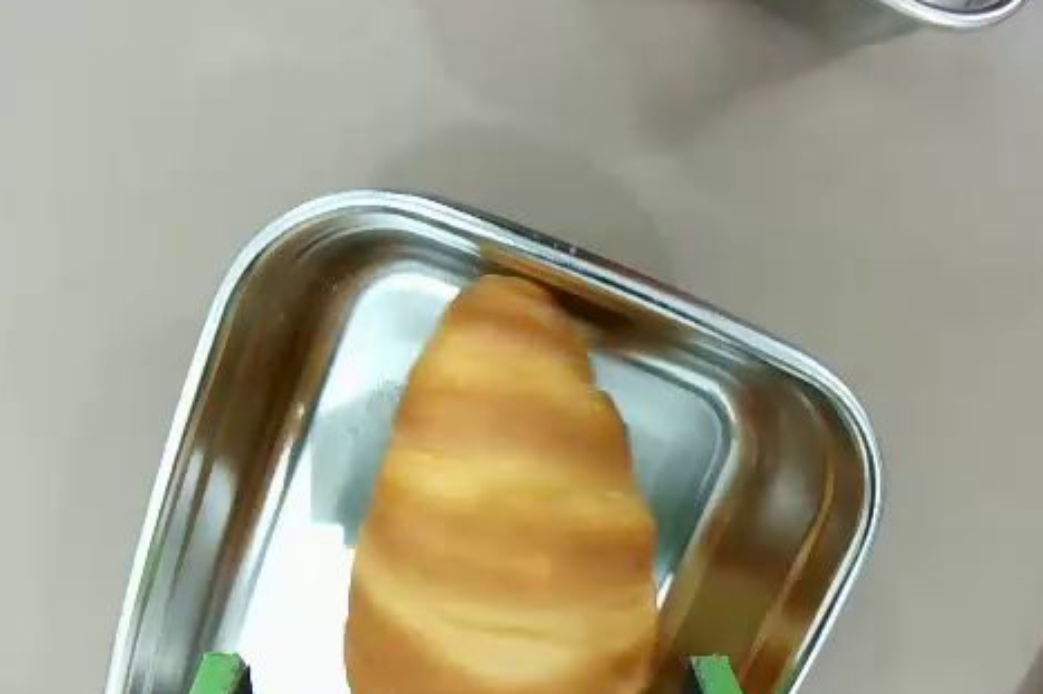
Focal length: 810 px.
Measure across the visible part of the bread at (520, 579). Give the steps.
True span ≈ 6.2 cm
Edges: (356, 560), (653, 595)
Span in the image = √((653 − 356)² + (595 − 560)²) = 299 px
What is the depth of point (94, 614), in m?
0.21
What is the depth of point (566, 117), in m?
0.18
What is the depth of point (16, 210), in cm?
18.5
